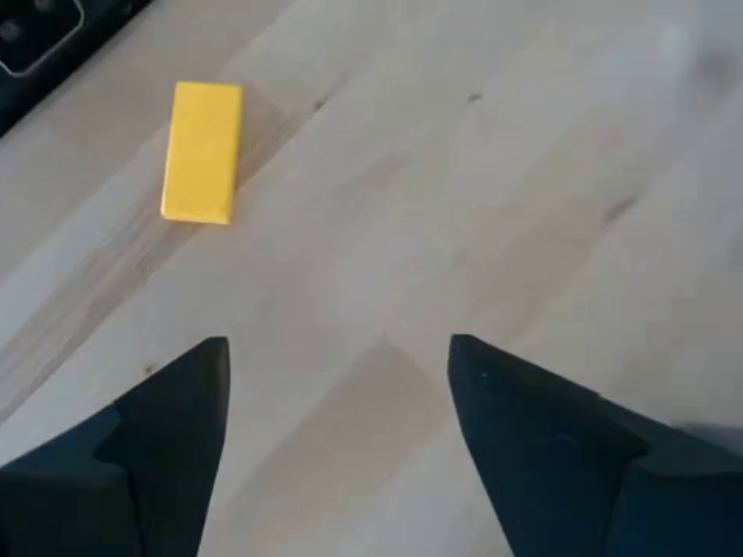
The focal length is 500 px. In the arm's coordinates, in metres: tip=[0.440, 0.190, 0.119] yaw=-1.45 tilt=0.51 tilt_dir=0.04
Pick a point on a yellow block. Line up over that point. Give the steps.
Yellow block: at (205, 129)
Going straight down, the gripper lands at: (311, 358)
Gap right in the picture ~ -0.050 m
Gap up in the picture ~ 0.102 m
Picture right, in the arm's axes = (cos(yaw), sin(yaw)) = (cos(-1.45), sin(-1.45)) = (0.121, -0.993)
Picture up, in the arm's axes = (-sin(yaw), cos(yaw)) = (0.993, 0.121)
Move = gap right * picture right + gap up * picture up = -0.050 * (0.121, -0.993) + 0.102 * (0.993, 0.121) = (0.095, 0.062) m
Target = tip + move = (0.440, 0.190) + (0.095, 0.062) = (0.535, 0.252) m
Length of the move = sqrt(0.095**2 + 0.062**2) = 0.113 m
Lined up already (within 0.02 m)? 0.113 >= 0.02, so no
